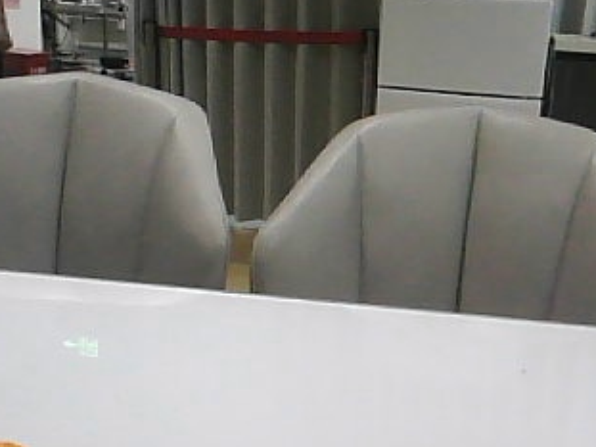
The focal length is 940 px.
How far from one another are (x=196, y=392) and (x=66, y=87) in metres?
0.707

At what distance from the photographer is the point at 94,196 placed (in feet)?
4.092

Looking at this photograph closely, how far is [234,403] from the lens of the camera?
0.673m

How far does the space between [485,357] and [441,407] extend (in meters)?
0.116

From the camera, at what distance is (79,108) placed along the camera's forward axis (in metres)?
1.276

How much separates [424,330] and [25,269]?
637 millimetres

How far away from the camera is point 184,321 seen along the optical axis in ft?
2.755

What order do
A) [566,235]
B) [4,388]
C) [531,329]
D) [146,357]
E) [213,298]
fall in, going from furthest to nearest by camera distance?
[566,235]
[213,298]
[531,329]
[146,357]
[4,388]

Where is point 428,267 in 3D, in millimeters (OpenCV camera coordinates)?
(163, 55, 1174)

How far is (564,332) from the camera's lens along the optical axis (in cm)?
83.6

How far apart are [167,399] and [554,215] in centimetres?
60.7

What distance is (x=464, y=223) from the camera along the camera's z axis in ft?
3.857

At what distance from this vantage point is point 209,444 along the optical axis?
608mm

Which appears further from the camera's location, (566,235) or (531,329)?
(566,235)

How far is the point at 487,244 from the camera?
115.4cm

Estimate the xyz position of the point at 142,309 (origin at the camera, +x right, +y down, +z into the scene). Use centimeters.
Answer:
(-14.0, 7.9, 86.5)

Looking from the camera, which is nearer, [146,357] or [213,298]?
[146,357]

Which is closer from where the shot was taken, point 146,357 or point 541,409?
point 541,409

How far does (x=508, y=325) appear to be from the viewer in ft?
2.790

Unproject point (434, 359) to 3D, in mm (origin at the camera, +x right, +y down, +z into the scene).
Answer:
(112, 112, 767)

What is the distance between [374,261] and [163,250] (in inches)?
10.20

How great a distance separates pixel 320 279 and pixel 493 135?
0.284 metres

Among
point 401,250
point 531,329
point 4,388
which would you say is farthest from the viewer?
point 401,250
